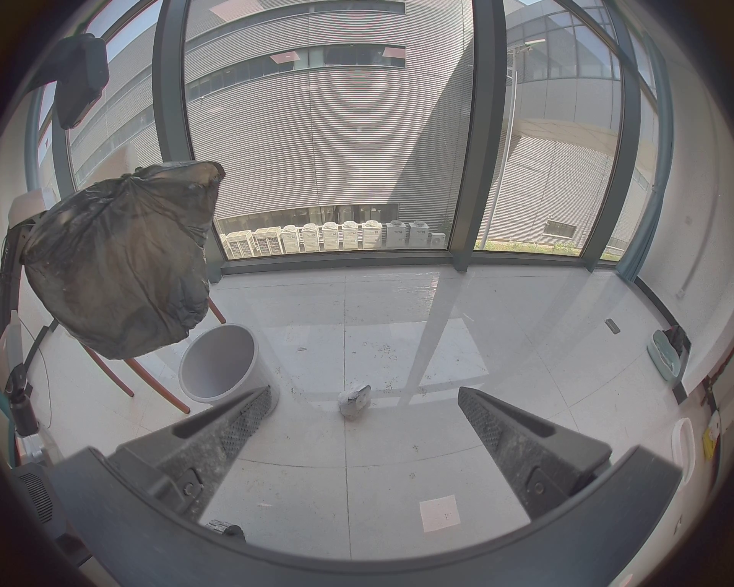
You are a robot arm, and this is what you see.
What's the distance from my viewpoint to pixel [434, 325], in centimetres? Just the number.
80.0
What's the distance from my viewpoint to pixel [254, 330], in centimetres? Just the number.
77.2
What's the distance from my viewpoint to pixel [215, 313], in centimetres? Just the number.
73.5
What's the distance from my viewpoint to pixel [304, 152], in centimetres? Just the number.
79.9
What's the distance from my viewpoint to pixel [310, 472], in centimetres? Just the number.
40.4
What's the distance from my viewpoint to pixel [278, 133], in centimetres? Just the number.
72.3
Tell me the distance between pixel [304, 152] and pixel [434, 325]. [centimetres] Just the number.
99.8
